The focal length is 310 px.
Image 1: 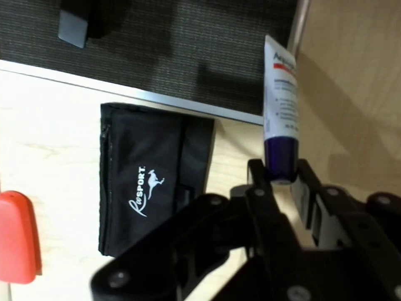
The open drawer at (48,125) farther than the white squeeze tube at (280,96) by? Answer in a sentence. Depth difference is 16.3 cm.
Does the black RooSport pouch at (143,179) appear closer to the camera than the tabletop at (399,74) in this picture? No
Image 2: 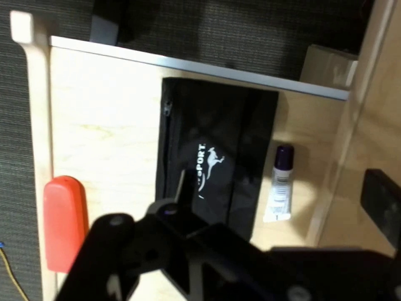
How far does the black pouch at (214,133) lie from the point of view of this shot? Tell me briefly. Estimated at 27.6 cm.
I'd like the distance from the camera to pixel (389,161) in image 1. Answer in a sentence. Pixel (389,161) in image 1 sits about 20.8 cm away.
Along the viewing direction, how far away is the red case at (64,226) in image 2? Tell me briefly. Approximately 33.9 cm.
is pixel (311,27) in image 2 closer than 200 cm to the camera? Yes
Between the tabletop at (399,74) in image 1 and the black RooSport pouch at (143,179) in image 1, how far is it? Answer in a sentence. It's about 22.7 cm.
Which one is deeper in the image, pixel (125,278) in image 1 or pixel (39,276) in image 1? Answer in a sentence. My answer is pixel (39,276) in image 1.
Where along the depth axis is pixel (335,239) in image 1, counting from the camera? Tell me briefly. 10.9 cm.
